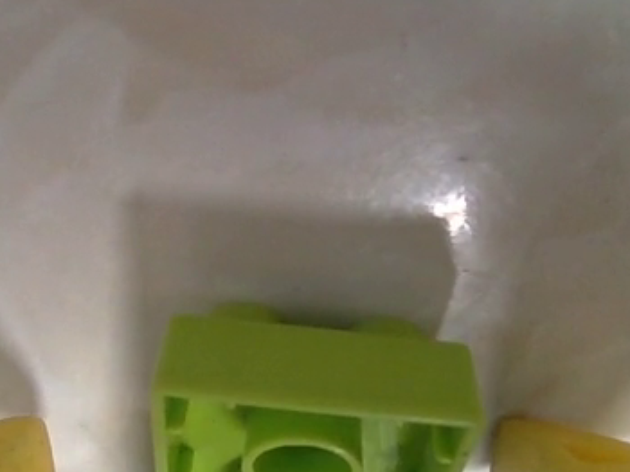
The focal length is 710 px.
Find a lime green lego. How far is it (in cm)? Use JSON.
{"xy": [312, 447], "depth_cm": 8.1}
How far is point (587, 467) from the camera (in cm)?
7.4
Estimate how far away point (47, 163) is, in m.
0.070
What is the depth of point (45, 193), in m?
0.072
